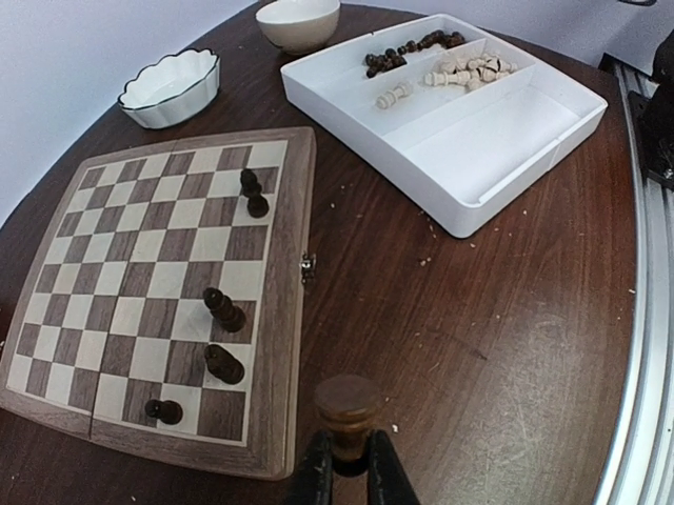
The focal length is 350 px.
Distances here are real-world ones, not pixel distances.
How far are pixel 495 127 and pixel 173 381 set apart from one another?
36.9 cm

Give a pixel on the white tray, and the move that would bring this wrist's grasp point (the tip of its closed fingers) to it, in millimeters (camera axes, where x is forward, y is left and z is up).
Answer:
(506,147), offset (223, -157, 168)

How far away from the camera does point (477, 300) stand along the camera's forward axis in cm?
24.5

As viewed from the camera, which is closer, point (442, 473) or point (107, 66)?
point (442, 473)

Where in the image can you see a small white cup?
(297, 21)

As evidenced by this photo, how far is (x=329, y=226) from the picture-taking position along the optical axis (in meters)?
0.28

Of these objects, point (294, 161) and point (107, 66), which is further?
point (107, 66)

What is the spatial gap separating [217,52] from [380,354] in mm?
522

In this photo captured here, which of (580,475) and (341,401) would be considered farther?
(580,475)

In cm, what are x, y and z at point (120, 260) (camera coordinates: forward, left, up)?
(25.3, 18.7, 0.2)

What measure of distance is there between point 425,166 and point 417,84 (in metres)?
0.14

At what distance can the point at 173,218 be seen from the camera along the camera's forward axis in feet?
0.89

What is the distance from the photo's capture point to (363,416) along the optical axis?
0.253 ft

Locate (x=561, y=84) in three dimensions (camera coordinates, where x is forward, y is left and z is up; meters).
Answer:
(0.334, -0.257, 0.213)

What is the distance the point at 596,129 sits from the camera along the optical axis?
33.6 cm

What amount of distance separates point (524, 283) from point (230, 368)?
21.5cm

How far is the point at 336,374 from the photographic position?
226 mm

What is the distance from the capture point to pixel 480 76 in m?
0.37

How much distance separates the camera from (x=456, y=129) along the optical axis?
0.33 m
